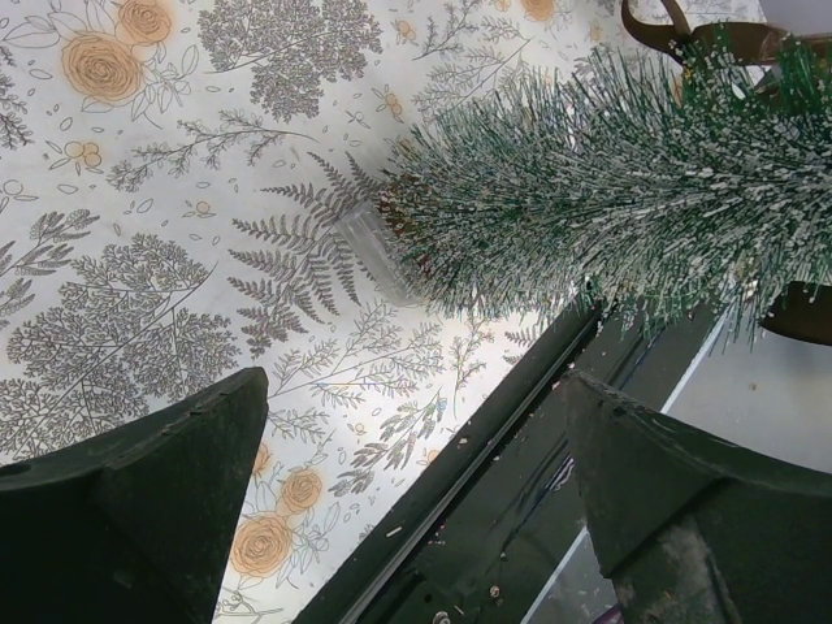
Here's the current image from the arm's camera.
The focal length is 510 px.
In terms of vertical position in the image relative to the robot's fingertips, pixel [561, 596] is further down.
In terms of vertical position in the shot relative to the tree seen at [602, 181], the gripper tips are further down.
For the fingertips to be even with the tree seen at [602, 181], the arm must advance 93 mm.
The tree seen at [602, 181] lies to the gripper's right.
